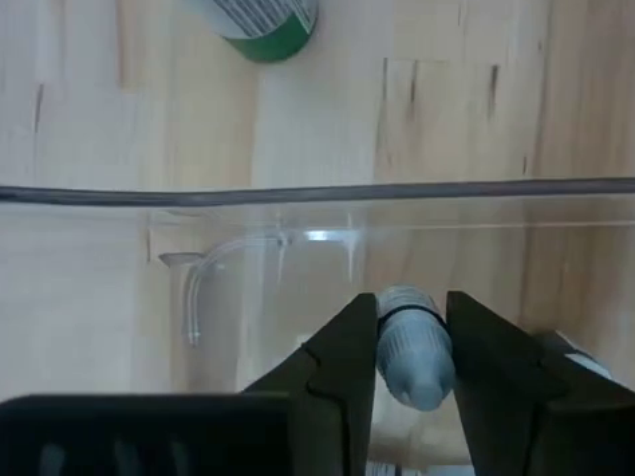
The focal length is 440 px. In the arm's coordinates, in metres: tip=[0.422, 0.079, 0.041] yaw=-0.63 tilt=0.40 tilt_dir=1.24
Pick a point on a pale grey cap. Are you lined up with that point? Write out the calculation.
Pale grey cap: pixel (413, 362)
Spot straight below the gripper: (416, 314)
Error right in the image ≈ 0.000 m
Error up in the image ≈ -0.006 m
Image right, in the arm's axes = (cos(yaw), sin(yaw)) = (cos(-0.63), sin(-0.63)) = (0.808, -0.589)
Image up, in the arm's axes = (-sin(yaw), cos(yaw)) = (0.589, 0.808)
Move = error right × image right + error up × image up = 0.000 × (0.808, -0.589) + (-0.006) × (0.589, 0.808) = (-0.004, -0.005) m
New position = tip + move = (0.422, 0.079) + (-0.004, -0.005) = (0.418, 0.074) m
Distance to move = √((-0.004)² + (-0.005)²) = 0.006 m
Lined up (within 0.02 m)? 0.006 < 0.02, so yes
